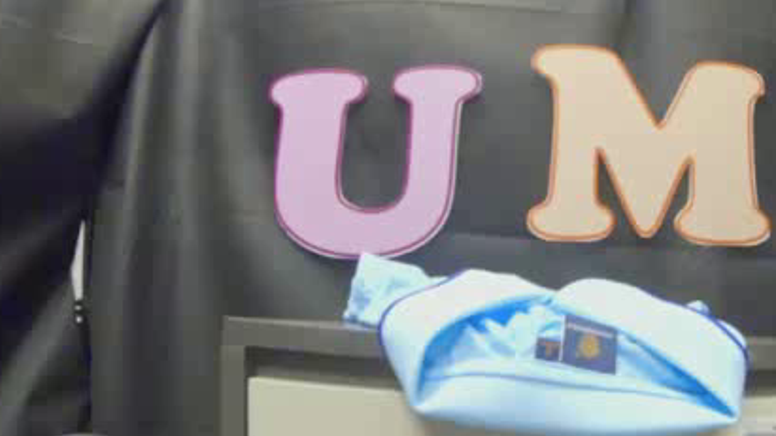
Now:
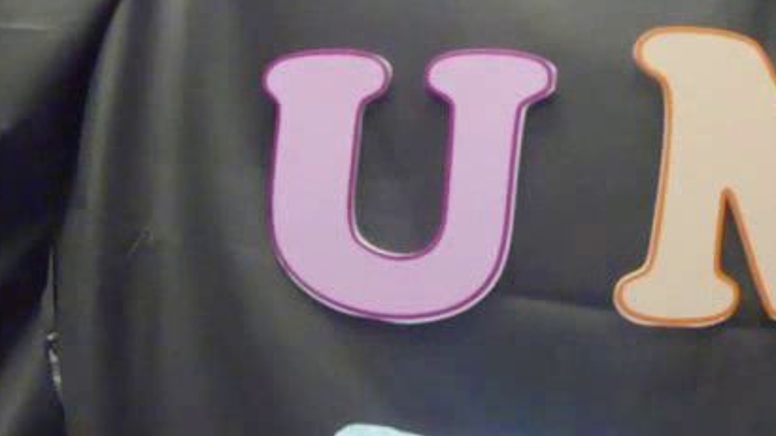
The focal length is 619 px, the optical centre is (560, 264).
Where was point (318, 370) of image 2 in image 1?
[306, 299]
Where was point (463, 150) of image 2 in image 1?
[419, 134]
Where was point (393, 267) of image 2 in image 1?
[368, 218]
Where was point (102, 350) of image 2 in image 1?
[129, 298]
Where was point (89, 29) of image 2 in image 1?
[128, 52]
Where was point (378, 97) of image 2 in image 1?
[358, 101]
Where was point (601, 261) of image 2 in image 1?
[517, 203]
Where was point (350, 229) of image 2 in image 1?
[336, 193]
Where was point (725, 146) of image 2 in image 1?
[596, 120]
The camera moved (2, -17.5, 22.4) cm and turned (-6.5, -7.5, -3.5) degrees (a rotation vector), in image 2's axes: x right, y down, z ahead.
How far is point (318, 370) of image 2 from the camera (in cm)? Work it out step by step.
Same point in image 1: (306, 299)
Lens distortion: too large to triangulate
Depth ≈ 59.9 cm
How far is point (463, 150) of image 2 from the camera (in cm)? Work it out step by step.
Same point in image 1: (419, 134)
Lens distortion: too large to triangulate
Depth ≈ 55.9 cm
